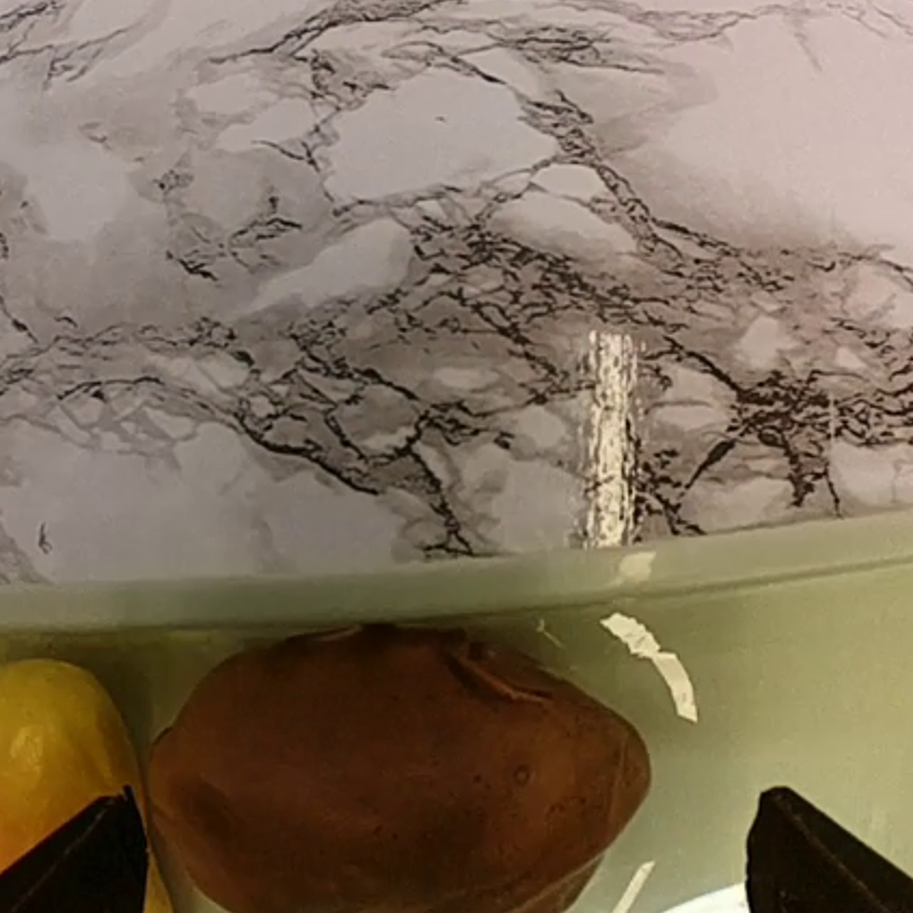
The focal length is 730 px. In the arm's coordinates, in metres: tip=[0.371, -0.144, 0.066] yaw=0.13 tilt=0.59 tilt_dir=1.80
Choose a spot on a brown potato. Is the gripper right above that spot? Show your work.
Brown potato: pixel (368, 786)
Where the gripper would land: (445, 838)
Error right in the image ≈ -0.011 m
Error up in the image ≈ 0.008 m
Image right, in the arm's axes = (cos(yaw), sin(yaw)) = (cos(0.13), sin(0.13)) = (0.992, 0.130)
Image up, in the arm's axes = (-sin(yaw), cos(yaw)) = (-0.130, 0.992)
Move = error right × image right + error up × image up = -0.011 × (0.992, 0.130) + 0.008 × (-0.130, 0.992) = (-0.012, 0.007) m
Target = tip + move = (0.371, -0.144) + (-0.012, 0.007) = (0.359, -0.137) m
Distance to move = √((-0.012)² + 0.007²) = 0.014 m
Lined up (within 0.02 m)? 0.014 < 0.02, so yes
